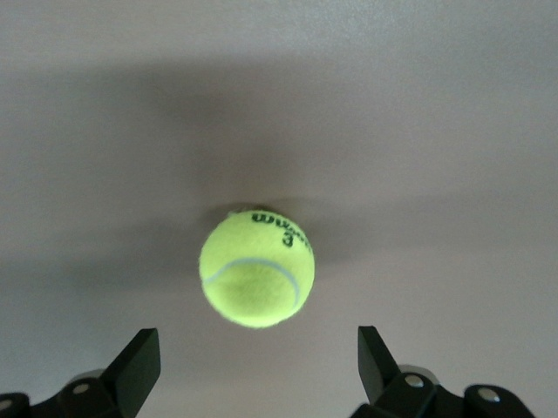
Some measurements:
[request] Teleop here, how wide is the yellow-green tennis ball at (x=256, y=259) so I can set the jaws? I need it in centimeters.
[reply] 6.5 cm.
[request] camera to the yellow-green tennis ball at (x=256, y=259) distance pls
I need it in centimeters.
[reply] 17.9 cm.
